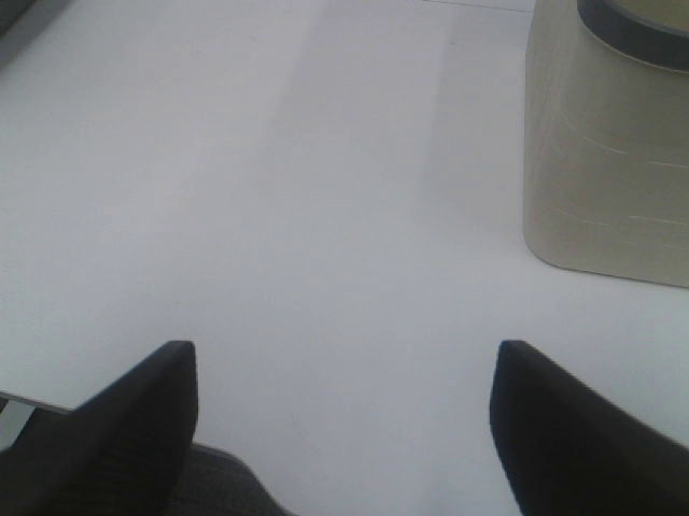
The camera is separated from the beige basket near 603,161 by 32.3 centimeters.
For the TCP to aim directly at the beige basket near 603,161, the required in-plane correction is 15.8 centimeters right and 0.0 centimeters up.
